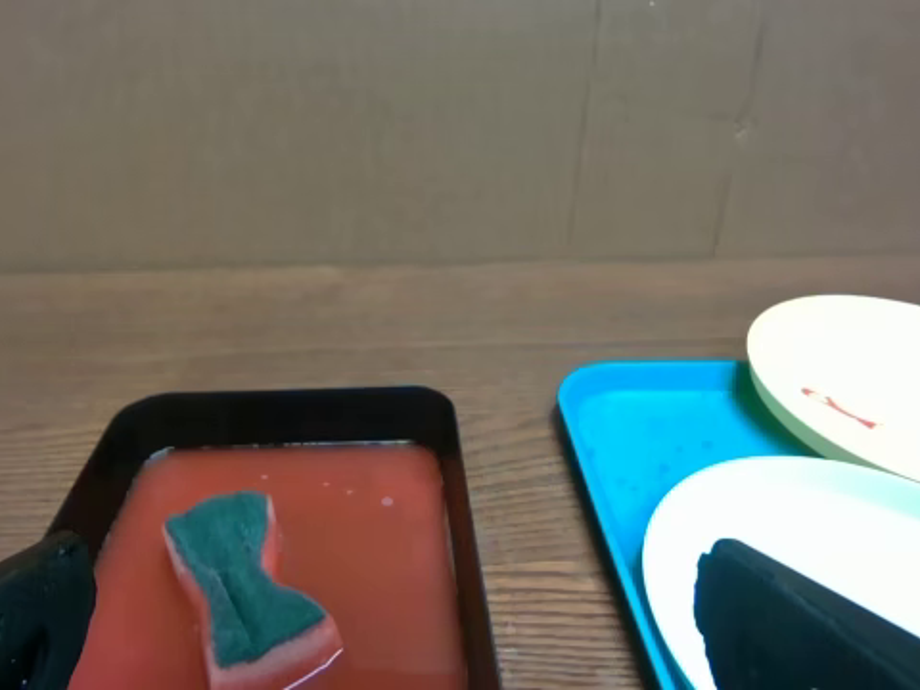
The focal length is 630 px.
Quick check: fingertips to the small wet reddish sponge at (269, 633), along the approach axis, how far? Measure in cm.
That'd be 9.2 cm.
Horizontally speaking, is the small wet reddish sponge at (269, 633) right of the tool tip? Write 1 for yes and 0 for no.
0
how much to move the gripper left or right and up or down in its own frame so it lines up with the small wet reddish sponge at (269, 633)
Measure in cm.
You'd move 4.8 cm to the left and 12.8 cm down.
